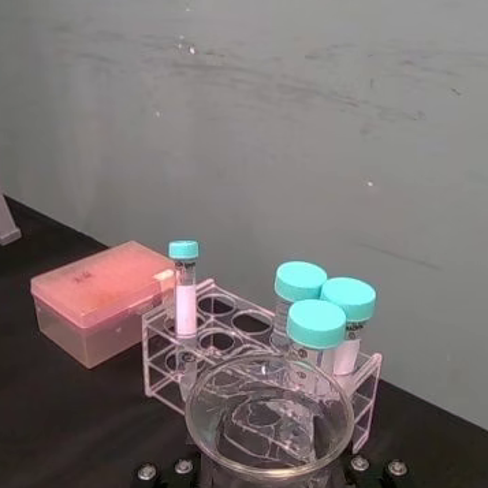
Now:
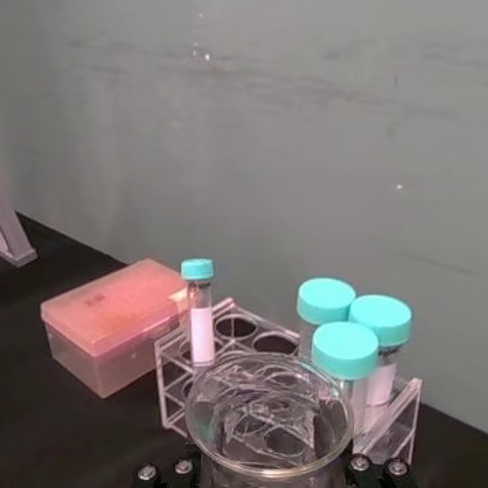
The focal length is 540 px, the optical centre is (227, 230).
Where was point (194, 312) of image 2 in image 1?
[180, 289]
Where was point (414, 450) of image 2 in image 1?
[373, 418]
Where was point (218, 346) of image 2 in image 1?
[200, 321]
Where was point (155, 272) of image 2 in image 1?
[139, 253]
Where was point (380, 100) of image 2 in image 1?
[356, 101]
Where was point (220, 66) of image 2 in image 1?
[205, 60]
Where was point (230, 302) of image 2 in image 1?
[211, 283]
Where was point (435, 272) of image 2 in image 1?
[399, 265]
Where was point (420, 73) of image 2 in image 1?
[393, 77]
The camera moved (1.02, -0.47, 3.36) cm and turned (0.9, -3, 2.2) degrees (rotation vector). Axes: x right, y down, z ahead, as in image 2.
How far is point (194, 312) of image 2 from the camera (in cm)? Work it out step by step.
Same point in image 1: (180, 289)
Lens distortion: small
Corrected for the turn = (180, 289) rotated by (-0.9, 3, -2.2) degrees = (211, 299)
Shift in x = 211 - 194 = 17 px
Pixels from centre = 211 - 227 = -16 px
Depth = (focal length * move right - pixels from centre * move ahead) / shift = (540 * 1.02 - (-16) * 3.36) / 17 = (550.8 - (-53.76)) / 17 = 604.56 / 17 = 35.6 cm
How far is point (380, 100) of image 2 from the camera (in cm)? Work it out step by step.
Same point in image 1: (356, 101)
Lens distortion: small
Corrected for the turn = (356, 101) rotated by (-0.9, 3, -2.2) degrees = (381, 103)
Shift in y = 103 - 100 = 3 px, too small to triangulate
Estimated depth ~ 65.4 cm
